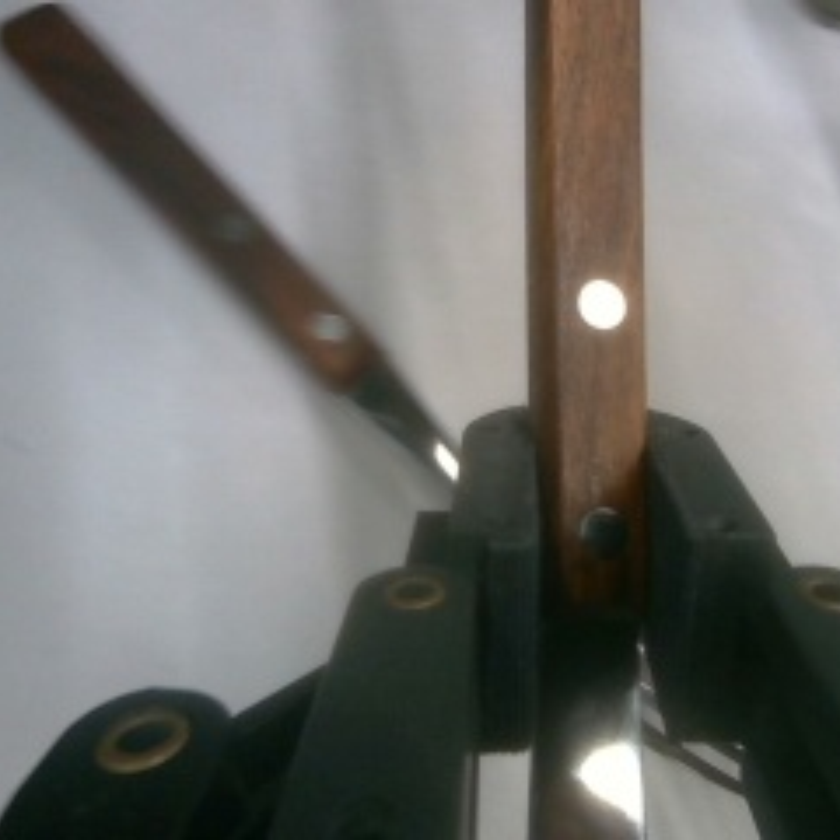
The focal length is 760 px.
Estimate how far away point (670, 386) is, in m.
0.174
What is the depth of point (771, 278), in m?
0.197
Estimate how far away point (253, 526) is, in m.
0.135
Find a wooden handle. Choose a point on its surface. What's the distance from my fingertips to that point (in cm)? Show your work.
Where the fingertips would meet: at (573, 465), depth ≈ 11.2 cm
Wooden handle: at (75, 75), depth ≈ 14.6 cm
Ahead = object depth − fingertip depth = 14.6 − 11.2 = 3.4 cm
Right of the fingertips ≈ -9.4 cm
Down from the fingertips ≈ -7.4 cm
Total distance = √(ahead² + right² + down²) = √(3.4² + (-9.4)² + (-7.4)²) = 12.4 cm
